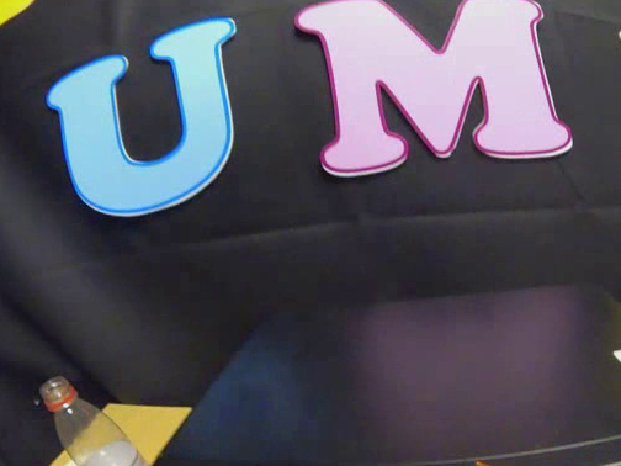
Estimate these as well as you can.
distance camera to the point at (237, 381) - 281mm
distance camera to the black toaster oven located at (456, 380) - 221mm
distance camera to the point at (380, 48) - 504mm
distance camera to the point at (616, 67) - 434mm
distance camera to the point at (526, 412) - 170mm
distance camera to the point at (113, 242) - 612mm
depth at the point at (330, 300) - 581mm
